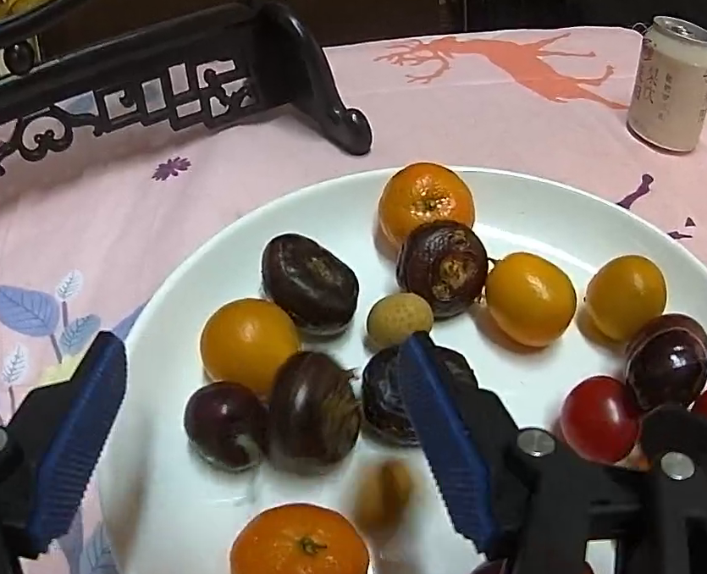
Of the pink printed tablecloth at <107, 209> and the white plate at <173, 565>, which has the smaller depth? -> The white plate
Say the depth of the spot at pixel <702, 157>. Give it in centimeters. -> 33.2 centimetres
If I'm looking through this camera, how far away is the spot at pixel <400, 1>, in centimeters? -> 94.8 centimetres
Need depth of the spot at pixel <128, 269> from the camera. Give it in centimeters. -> 25.4 centimetres
